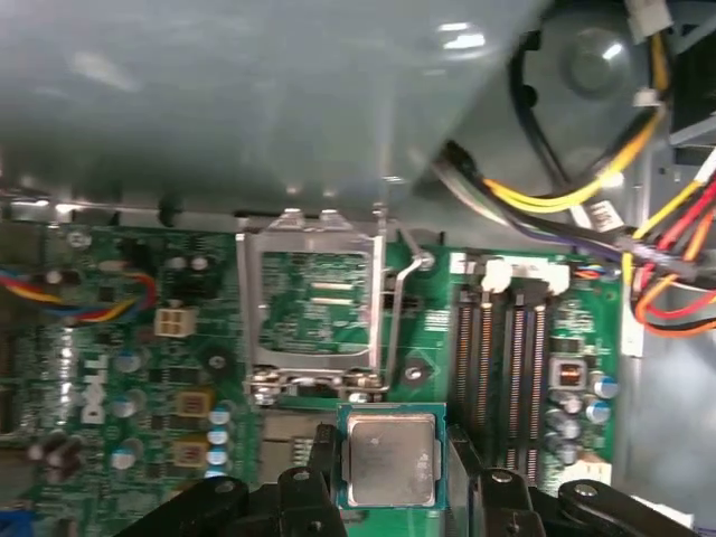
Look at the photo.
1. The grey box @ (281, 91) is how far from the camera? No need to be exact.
6 cm.
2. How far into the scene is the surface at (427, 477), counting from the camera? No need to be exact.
15 cm.
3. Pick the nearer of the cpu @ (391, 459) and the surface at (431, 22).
The surface at (431, 22).
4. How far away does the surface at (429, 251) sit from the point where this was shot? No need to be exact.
17 cm.
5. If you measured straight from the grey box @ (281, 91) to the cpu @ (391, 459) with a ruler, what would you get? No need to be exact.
13 cm.
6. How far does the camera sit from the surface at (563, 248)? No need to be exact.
18 cm.
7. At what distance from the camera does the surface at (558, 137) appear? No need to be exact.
18 cm.
